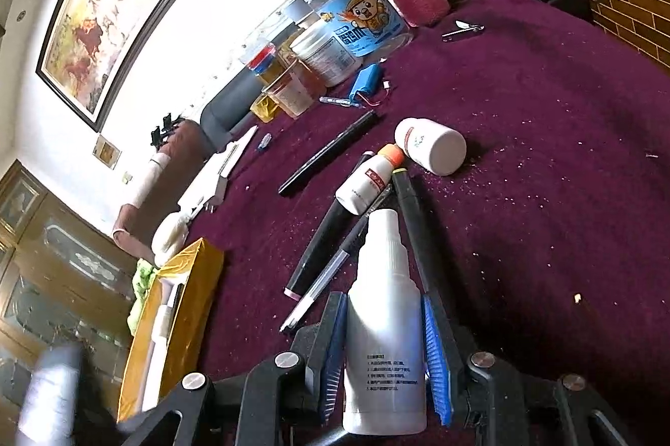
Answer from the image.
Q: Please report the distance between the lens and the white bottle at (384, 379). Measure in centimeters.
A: 8.6
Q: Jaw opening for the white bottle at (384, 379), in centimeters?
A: 2.5
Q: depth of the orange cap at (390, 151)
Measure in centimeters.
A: 24.3
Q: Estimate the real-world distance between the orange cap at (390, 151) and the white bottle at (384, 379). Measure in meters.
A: 0.189
